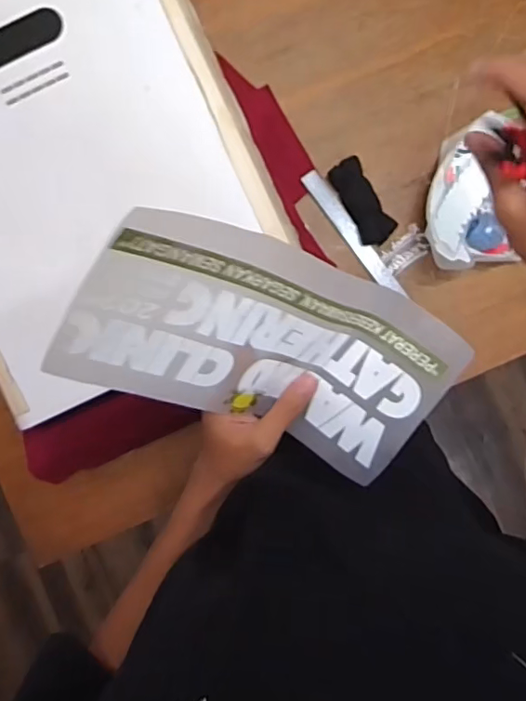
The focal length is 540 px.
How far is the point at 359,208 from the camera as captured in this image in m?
0.791

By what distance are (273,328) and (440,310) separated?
0.521 m

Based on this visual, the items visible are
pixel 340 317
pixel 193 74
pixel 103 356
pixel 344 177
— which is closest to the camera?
pixel 103 356

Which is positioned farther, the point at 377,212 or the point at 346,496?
the point at 377,212

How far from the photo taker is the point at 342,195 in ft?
2.604

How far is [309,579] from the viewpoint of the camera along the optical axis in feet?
1.325

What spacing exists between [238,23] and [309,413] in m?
0.651

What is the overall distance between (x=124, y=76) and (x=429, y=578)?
62.0 centimetres

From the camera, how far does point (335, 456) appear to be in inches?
16.49

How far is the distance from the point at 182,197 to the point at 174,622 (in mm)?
469

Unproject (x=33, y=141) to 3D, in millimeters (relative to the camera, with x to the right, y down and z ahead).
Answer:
(-277, -252, 649)

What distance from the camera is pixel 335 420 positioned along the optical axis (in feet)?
1.372

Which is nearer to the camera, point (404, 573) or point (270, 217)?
point (404, 573)

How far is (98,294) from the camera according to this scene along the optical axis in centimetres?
29.7

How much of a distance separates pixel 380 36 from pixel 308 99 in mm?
138

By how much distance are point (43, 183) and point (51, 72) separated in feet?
0.426

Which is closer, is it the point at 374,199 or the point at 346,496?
the point at 346,496

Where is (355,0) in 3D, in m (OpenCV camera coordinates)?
(0.138, -0.521, 0.799)

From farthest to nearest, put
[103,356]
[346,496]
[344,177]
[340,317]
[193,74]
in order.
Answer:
[344,177] > [193,74] > [346,496] > [340,317] > [103,356]

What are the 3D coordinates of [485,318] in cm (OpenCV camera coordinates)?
(32.8, -4.7, 79.0)

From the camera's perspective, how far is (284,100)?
2.684 ft

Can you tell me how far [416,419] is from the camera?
0.407 meters

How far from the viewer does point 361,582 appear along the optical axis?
395 millimetres
